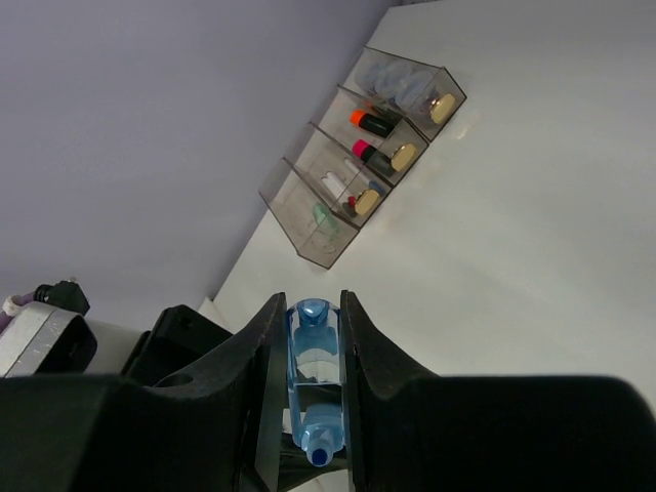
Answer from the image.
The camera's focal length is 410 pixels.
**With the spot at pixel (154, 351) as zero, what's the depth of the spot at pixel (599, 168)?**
17 cm behind.

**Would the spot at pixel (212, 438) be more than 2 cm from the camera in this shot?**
Yes.

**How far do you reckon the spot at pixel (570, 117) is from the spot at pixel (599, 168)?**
About 8 cm, straight-line.

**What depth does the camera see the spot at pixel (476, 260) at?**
44 cm.

